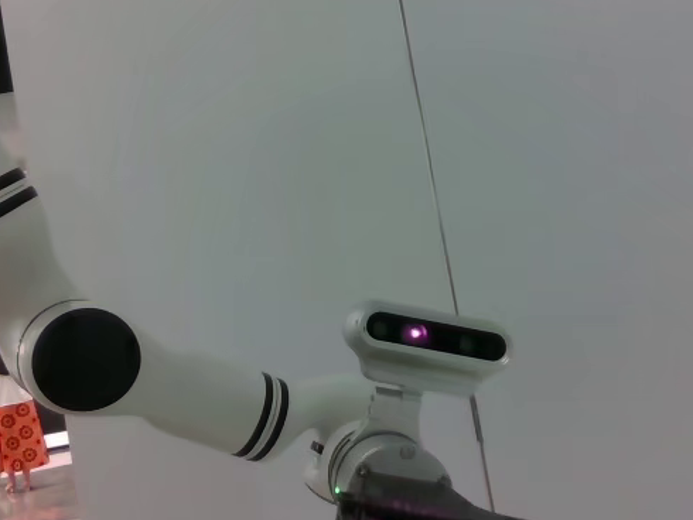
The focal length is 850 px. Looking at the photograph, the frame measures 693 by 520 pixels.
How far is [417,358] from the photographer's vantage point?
1.544ft

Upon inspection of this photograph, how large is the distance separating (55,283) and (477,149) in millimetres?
473

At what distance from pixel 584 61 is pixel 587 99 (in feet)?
0.120

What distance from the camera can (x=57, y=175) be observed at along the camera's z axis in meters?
0.845

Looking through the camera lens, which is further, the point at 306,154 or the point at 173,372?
the point at 306,154

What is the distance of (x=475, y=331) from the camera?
0.476m

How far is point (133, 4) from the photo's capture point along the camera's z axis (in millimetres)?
841

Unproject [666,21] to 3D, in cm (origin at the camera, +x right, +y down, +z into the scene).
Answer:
(30.5, -22.7, 81.3)

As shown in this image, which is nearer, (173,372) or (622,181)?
(173,372)

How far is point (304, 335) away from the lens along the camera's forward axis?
2.744 ft

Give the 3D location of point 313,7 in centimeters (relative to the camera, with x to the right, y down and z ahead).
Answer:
(-3.2, -24.6, 83.1)

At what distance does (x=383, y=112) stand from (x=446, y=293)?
18.6cm

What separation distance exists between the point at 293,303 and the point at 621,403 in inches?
12.98

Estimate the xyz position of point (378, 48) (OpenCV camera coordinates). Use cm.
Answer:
(3.1, -20.6, 82.7)

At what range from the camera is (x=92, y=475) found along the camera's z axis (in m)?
0.837

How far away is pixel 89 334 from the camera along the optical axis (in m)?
0.447

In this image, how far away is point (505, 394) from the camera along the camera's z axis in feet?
2.728

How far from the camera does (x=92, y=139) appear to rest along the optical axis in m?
0.843

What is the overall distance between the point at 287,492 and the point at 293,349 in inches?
5.29

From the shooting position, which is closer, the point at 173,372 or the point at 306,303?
the point at 173,372

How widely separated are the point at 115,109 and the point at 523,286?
434 mm
